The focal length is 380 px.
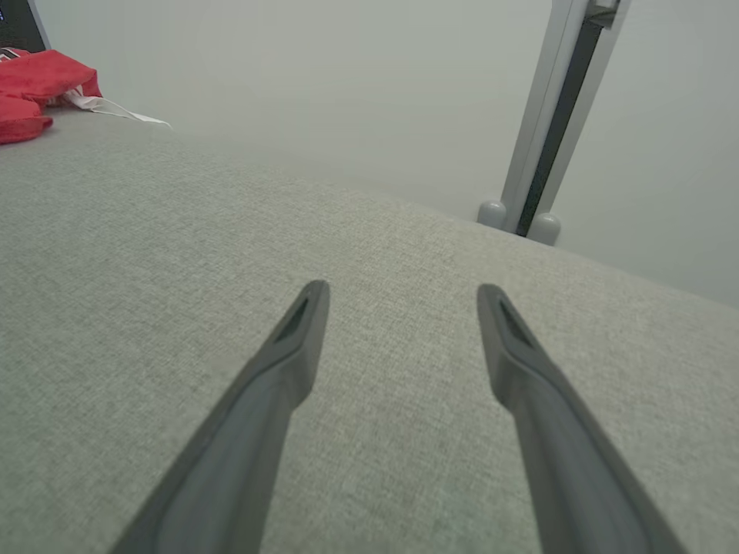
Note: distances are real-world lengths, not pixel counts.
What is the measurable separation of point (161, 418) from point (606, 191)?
0.51m

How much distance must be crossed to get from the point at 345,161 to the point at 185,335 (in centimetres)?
50.2

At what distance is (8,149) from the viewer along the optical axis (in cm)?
32.0

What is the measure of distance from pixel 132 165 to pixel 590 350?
337mm

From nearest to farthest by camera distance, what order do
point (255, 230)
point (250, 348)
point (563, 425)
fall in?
point (563, 425), point (250, 348), point (255, 230)

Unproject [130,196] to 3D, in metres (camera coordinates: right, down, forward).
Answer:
(-0.155, -0.053, 0.258)

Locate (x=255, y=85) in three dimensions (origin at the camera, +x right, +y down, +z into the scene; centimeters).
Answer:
(-18.3, -31.1, 62.1)

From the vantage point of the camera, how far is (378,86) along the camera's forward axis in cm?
52.0

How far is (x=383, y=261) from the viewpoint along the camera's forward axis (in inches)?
8.33

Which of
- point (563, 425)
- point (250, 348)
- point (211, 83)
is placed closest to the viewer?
point (563, 425)

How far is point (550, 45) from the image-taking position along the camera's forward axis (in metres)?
0.40

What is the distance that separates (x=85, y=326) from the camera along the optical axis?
0.17 metres

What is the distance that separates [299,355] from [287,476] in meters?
0.06

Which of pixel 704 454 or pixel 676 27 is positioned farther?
pixel 676 27

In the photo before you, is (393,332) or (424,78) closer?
(393,332)

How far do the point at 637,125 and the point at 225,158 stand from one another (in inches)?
17.11

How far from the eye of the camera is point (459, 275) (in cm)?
20.7

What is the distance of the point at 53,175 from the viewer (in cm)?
27.9

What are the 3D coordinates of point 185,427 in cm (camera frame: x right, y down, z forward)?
(-6.2, 5.1, 13.3)

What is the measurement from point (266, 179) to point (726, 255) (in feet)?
1.72

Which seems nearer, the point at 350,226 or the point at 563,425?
the point at 563,425

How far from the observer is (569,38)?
386mm

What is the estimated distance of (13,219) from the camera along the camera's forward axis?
0.23m
